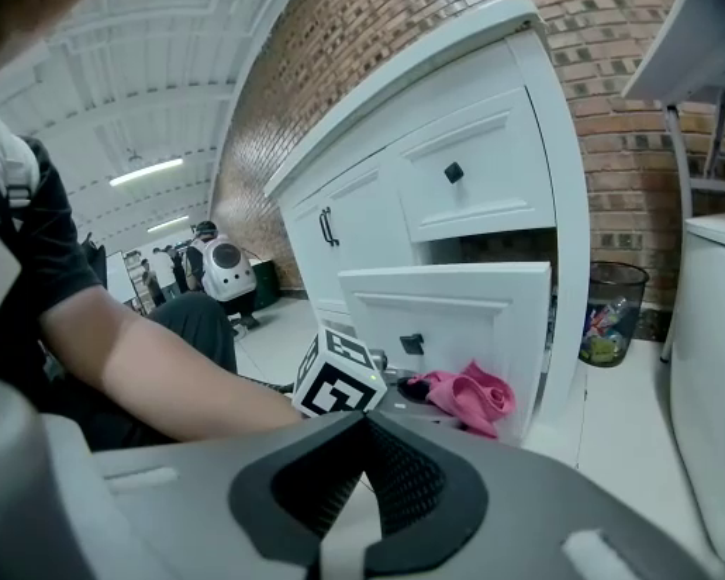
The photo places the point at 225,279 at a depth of 1.38 m.
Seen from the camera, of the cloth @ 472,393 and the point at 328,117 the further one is the point at 328,117.
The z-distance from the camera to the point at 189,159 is 3.27 m.
